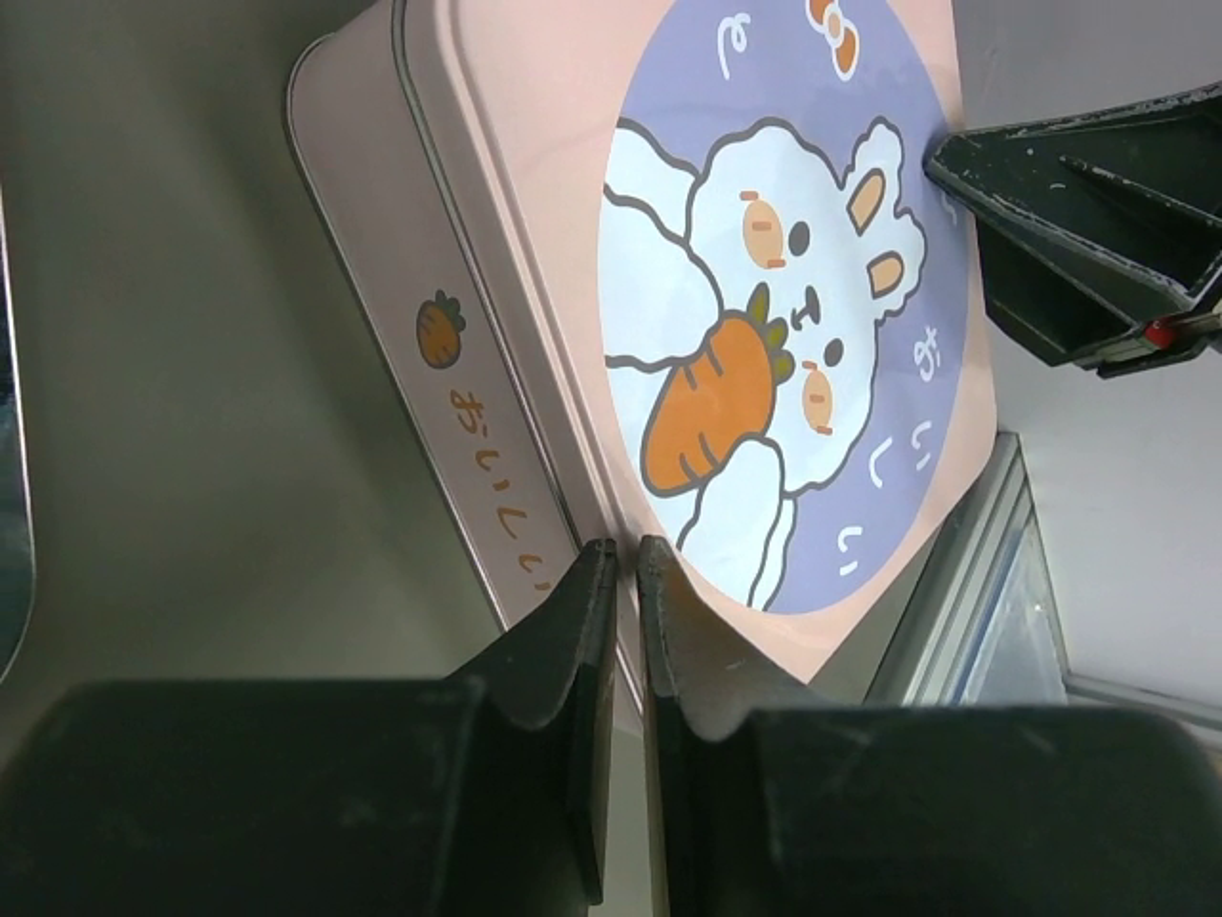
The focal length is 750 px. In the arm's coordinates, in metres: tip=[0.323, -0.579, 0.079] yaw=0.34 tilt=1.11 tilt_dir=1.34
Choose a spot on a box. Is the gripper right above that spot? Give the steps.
Box: at (663, 272)
Going straight down, the gripper lands at: (473, 534)
Offset right in the image ≈ -0.001 m
Offset up in the image ≈ 0.054 m
Image right, in the arm's axes = (cos(yaw), sin(yaw)) = (cos(0.34), sin(0.34)) = (0.943, 0.333)
Image up, in the arm's axes = (-sin(yaw), cos(yaw)) = (-0.333, 0.943)
Move = offset right × image right + offset up × image up = -0.001 × (0.943, 0.333) + 0.054 × (-0.333, 0.943) = (-0.019, 0.051) m
Target = tip + move = (0.323, -0.579) + (-0.019, 0.051) = (0.304, -0.528) m
Length of the move = √((-0.019)² + 0.051²) = 0.054 m
Lined up (within 0.02 m)? 0.054 ≥ 0.02, so no
